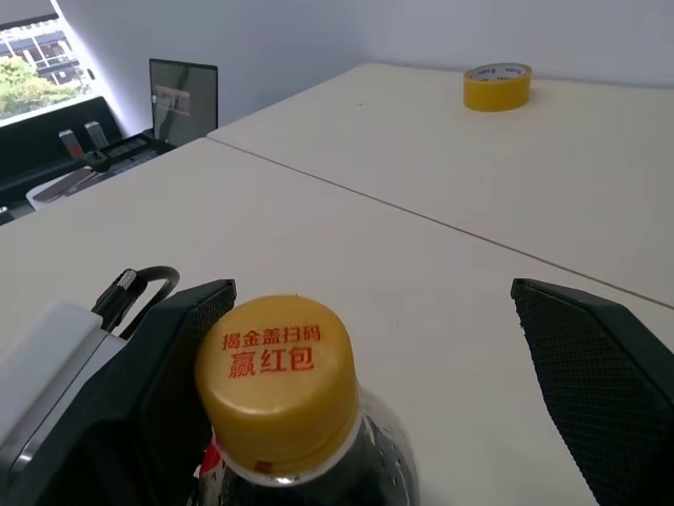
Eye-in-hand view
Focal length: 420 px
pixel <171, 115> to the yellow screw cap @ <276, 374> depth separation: 88.7cm.
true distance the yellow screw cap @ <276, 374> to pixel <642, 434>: 5.6cm.
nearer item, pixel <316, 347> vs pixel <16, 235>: Pixel <316, 347>.
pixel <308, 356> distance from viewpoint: 7.3cm.
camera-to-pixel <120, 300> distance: 15.3cm.
